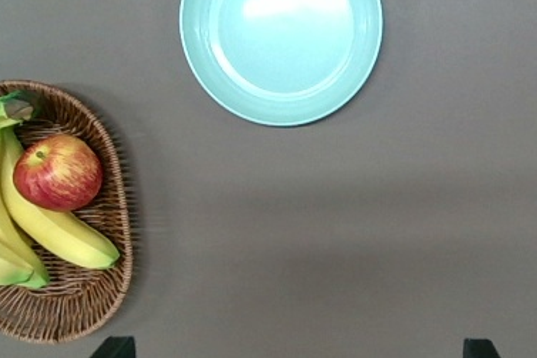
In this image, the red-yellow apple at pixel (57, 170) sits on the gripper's left.
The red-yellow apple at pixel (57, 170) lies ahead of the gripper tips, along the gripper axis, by 359 mm.
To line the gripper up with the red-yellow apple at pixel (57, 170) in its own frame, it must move 3 mm up.
